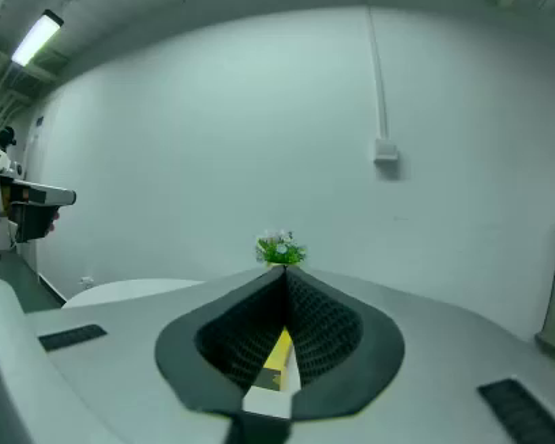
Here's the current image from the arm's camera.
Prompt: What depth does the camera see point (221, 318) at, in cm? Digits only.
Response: 7.6

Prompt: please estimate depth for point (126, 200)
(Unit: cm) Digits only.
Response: 107.8

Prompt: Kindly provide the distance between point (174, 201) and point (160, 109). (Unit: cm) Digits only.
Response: 55.4

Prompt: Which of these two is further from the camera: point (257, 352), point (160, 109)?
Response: point (160, 109)

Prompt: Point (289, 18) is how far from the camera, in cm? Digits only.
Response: 72.6

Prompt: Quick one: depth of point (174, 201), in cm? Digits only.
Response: 97.5

